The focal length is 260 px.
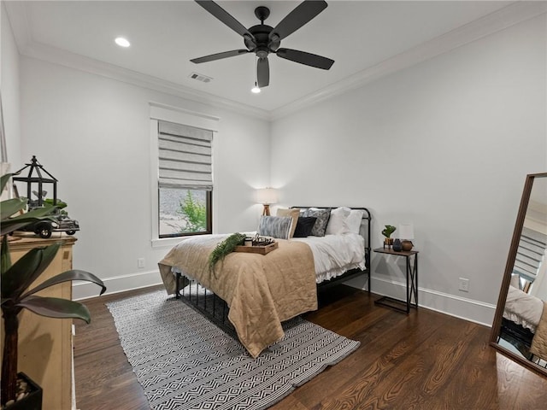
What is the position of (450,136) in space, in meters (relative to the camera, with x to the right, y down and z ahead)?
(1.95, -0.76, 2.88)

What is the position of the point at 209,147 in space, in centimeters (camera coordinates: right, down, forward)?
(-108, -98, 447)

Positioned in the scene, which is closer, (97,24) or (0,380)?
(0,380)

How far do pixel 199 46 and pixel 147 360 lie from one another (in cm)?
317

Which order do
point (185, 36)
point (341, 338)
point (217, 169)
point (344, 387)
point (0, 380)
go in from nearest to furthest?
point (0, 380) < point (344, 387) < point (341, 338) < point (185, 36) < point (217, 169)

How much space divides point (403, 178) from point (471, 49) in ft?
4.83

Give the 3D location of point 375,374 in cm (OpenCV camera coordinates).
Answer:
(73, 121, 187)

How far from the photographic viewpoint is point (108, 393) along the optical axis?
66.1 inches

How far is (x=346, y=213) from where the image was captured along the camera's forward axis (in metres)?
3.64

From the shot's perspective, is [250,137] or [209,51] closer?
[209,51]

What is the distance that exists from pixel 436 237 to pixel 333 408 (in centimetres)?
223

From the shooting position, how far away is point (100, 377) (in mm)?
1822

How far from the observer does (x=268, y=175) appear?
17.5ft

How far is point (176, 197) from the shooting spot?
4.21 m

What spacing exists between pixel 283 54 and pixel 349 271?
8.27ft

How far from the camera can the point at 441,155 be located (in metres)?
2.95

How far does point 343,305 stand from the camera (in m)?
3.12

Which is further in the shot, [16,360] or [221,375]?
[221,375]

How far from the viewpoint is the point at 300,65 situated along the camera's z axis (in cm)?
337

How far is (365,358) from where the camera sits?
2.06 metres

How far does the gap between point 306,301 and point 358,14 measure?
2785 mm

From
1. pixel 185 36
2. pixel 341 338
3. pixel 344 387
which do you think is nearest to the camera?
pixel 344 387

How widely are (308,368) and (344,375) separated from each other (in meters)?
0.25
